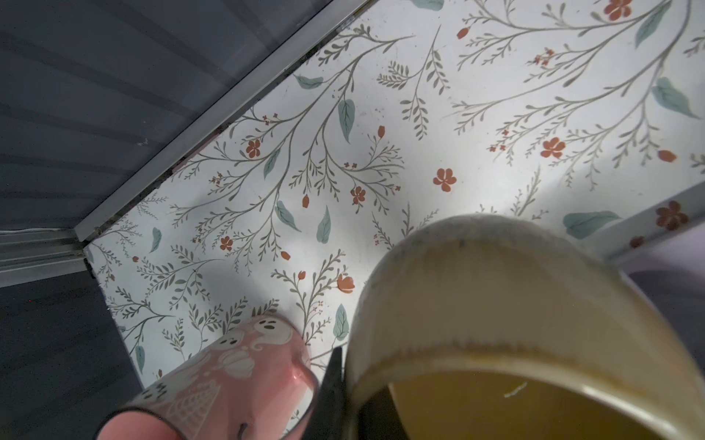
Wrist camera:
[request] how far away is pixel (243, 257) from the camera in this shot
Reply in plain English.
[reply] From where the picture was taken, pixel (243, 257) is about 244 millimeters away.
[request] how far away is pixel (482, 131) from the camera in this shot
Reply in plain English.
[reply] From where the picture was taken, pixel (482, 131) is about 185 millimeters away.
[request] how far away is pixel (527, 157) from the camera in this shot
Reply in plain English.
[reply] From where the picture was taken, pixel (527, 157) is about 179 millimeters away.
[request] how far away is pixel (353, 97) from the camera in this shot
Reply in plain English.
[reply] From where the picture was taken, pixel (353, 97) is about 208 millimeters away.
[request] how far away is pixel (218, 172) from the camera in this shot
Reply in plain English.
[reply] From where the picture was taken, pixel (218, 172) is about 245 millimeters away.
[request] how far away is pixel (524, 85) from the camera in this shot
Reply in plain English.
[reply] From where the picture was taken, pixel (524, 85) is about 177 millimeters away.
